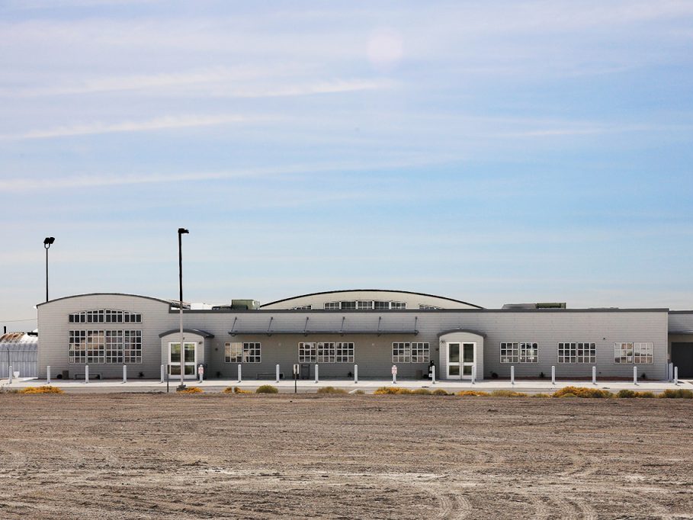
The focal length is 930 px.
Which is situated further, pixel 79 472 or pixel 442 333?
pixel 442 333

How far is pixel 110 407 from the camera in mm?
32566

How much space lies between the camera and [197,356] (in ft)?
159

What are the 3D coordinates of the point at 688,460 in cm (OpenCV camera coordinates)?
(748, 440, 2024)

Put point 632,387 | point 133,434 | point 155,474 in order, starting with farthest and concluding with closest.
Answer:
point 632,387
point 133,434
point 155,474

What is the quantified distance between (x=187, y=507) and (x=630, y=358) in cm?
3546

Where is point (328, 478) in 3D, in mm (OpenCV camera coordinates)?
(-350, 4364, 18503)

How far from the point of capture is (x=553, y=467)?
19.6 metres

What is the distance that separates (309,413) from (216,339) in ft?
69.8

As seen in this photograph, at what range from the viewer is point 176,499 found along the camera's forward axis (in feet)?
54.5

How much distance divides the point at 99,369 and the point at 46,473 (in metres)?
32.3

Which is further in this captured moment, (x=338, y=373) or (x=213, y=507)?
(x=338, y=373)

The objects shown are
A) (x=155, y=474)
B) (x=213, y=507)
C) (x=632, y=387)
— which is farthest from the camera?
(x=632, y=387)

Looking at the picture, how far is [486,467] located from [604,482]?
2615 millimetres

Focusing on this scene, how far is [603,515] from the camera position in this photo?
50.1ft

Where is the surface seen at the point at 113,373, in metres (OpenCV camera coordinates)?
(-12.75, 6.23, 50.73)

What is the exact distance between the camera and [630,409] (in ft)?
99.2

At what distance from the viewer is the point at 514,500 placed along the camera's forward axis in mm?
16368

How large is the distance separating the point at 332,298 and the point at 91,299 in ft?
46.0

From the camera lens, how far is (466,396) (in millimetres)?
35621

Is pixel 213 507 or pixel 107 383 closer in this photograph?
pixel 213 507

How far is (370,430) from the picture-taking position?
25.3 metres

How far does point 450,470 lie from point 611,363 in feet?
98.3
